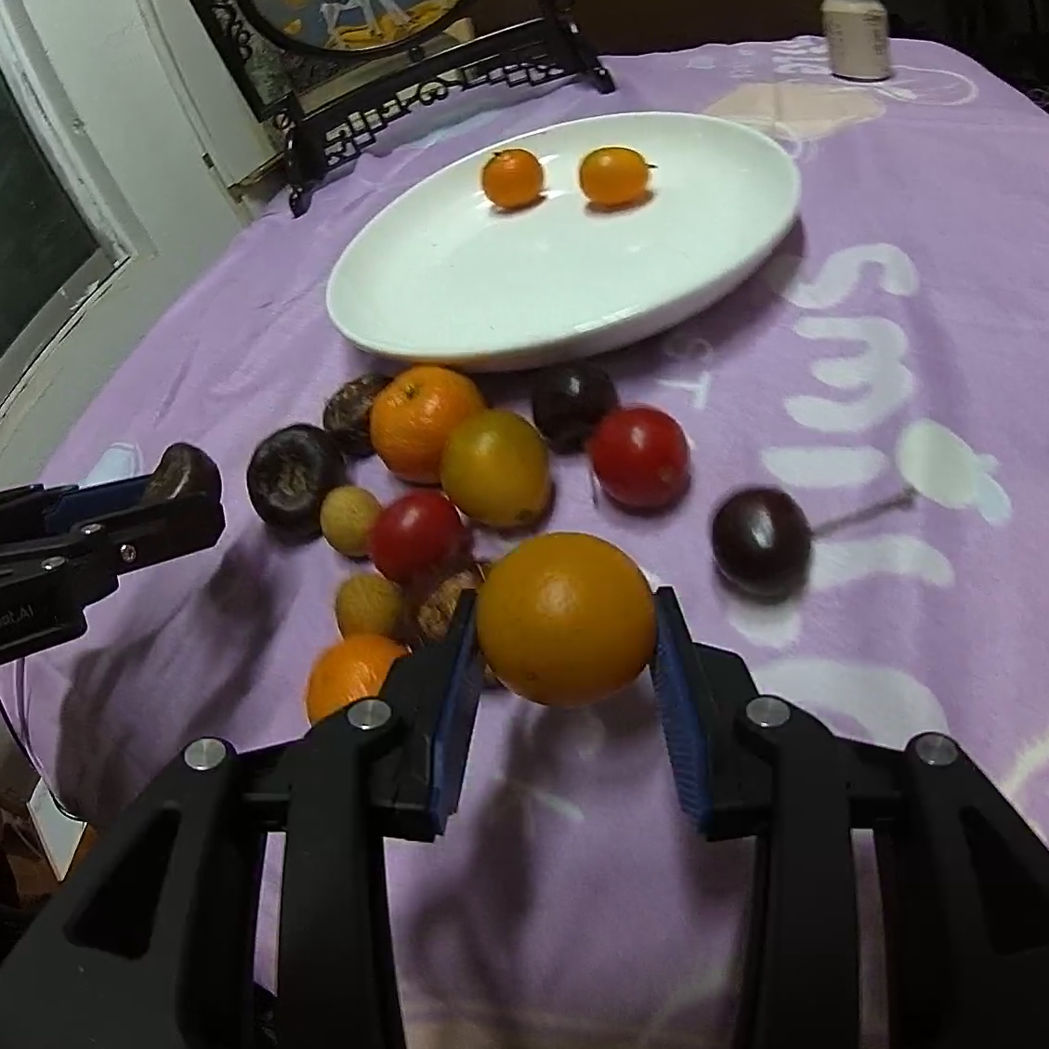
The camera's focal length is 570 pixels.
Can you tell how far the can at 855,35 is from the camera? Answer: approximately 37.0 centimeters
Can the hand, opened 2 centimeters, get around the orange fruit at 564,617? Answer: no
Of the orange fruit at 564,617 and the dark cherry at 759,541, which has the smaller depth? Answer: the orange fruit
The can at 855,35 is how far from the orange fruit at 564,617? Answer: approximately 56.8 centimeters
